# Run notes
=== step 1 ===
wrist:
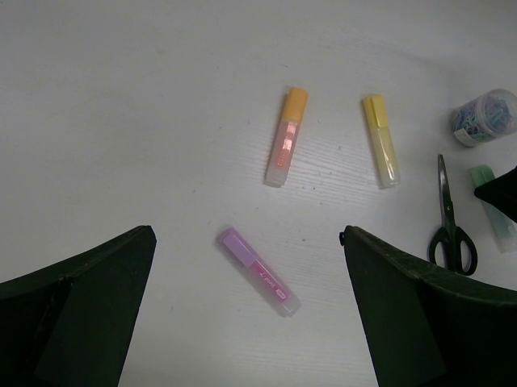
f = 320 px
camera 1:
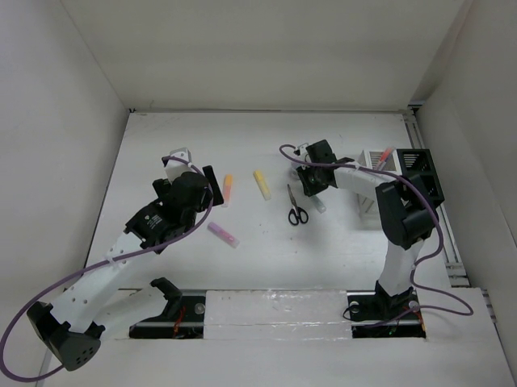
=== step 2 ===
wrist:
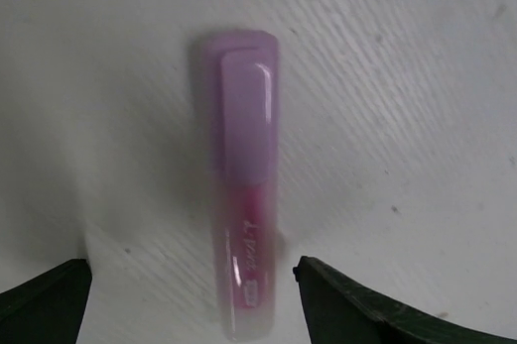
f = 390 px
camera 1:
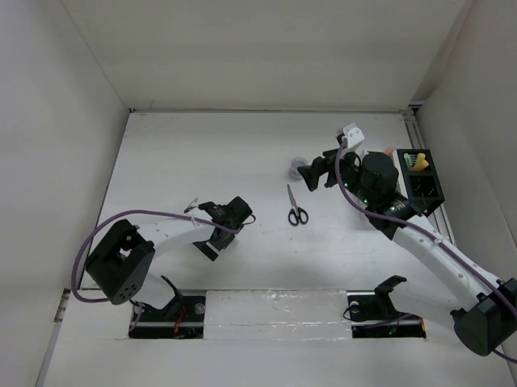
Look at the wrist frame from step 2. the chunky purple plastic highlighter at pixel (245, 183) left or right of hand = Right.
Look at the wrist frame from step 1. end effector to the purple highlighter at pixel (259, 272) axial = 7 cm.
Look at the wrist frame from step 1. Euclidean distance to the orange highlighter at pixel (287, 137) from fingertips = 24 cm.
